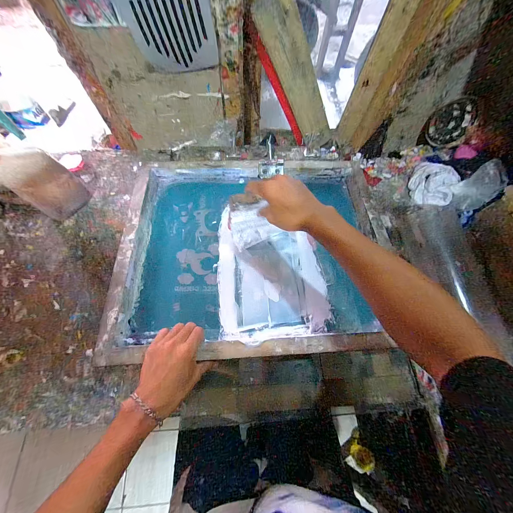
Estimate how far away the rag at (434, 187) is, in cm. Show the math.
Edge pixels: (408, 181), (460, 181)
Actual size ≈ 13.5 cm
Size in the image = 460 − 408 = 52 px
Focal length ≈ 220 px
Depth = focal length × actual size / size in the image = 220 × 13.5 / 52 = 57.1 cm
